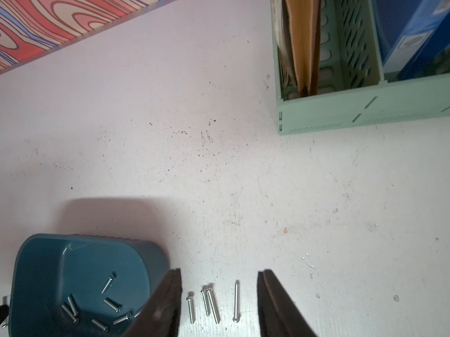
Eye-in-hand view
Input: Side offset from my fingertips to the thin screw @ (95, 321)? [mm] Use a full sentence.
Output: I need to move sideways to line up with the thin screw @ (95, 321), and the move is 206 mm to the left.
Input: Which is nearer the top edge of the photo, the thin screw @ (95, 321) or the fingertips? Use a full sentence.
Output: The fingertips are closer to the top edge than the thin screw @ (95, 321).
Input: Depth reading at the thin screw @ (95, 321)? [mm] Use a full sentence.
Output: The range from the camera to the thin screw @ (95, 321) is 307 mm.
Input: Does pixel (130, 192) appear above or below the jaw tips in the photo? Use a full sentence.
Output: In the photo, pixel (130, 192) is above the jaw tips.
